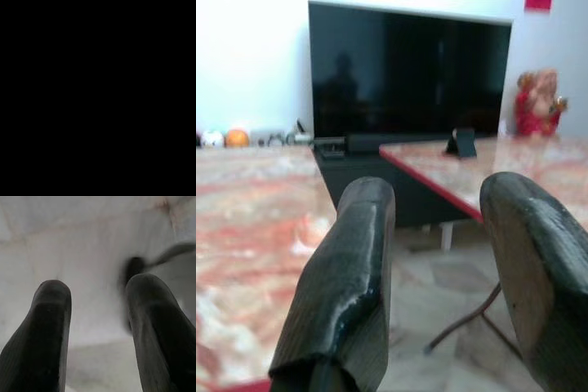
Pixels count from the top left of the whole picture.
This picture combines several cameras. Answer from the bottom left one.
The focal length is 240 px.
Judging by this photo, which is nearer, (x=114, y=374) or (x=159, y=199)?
(x=159, y=199)

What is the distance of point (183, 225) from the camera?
0.59 m

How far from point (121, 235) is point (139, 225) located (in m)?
0.05

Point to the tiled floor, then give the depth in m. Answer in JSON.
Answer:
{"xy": [9, 226], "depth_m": 0.597}

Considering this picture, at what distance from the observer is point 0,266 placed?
2.019 ft

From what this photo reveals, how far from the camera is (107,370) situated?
664 mm

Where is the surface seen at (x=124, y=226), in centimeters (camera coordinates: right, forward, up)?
(6.4, 59.6, 16.8)

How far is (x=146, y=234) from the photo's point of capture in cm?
59.9

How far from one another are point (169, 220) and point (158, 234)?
0.04 metres

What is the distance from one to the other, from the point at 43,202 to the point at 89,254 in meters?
0.17

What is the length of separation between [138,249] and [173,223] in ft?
0.34

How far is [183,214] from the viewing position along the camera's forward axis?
1.940 ft

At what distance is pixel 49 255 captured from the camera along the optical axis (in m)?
0.61

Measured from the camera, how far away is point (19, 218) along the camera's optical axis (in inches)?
23.34

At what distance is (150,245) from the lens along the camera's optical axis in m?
0.60

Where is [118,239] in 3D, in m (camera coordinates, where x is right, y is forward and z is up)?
(0.049, 0.601, 0.137)

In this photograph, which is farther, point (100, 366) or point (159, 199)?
point (100, 366)
